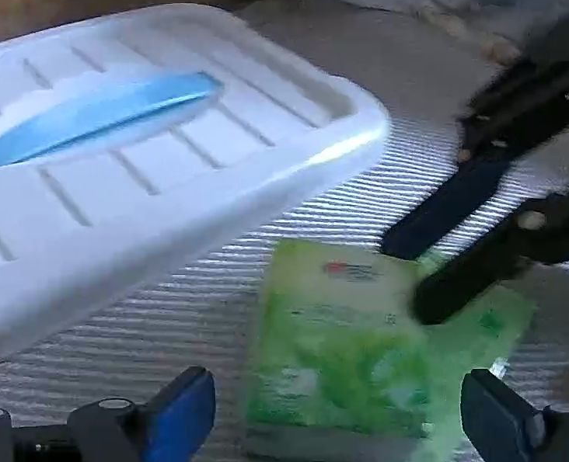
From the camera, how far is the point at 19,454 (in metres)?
0.09

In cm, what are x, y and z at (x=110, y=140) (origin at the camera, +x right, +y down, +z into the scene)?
(-8.1, -4.2, 26.1)

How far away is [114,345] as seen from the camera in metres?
0.19

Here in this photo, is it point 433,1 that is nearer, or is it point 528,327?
point 528,327

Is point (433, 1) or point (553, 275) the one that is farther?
point (433, 1)

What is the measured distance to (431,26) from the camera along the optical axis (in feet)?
1.30

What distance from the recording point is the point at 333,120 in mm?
304

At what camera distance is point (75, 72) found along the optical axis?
0.30m

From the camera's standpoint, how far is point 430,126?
1.096 ft

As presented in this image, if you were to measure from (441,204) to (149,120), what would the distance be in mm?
148

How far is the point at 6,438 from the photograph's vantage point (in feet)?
0.29

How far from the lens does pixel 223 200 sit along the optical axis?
0.23 meters

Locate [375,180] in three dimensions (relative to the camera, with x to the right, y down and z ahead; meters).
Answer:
(0.045, -0.025, 0.287)

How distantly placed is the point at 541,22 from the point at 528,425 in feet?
1.25

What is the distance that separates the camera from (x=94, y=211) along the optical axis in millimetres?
221

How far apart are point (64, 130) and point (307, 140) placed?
0.384ft

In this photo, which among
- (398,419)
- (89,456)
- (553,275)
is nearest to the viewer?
(89,456)

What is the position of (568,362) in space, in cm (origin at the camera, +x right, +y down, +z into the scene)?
(11.6, 5.4, 21.4)

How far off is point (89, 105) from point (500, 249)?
20.8cm

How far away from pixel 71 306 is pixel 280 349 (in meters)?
0.08

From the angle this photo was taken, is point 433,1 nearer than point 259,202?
No

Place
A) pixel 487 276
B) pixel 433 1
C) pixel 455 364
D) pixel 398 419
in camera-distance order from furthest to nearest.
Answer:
1. pixel 433 1
2. pixel 455 364
3. pixel 487 276
4. pixel 398 419

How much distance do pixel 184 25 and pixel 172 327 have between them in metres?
0.24
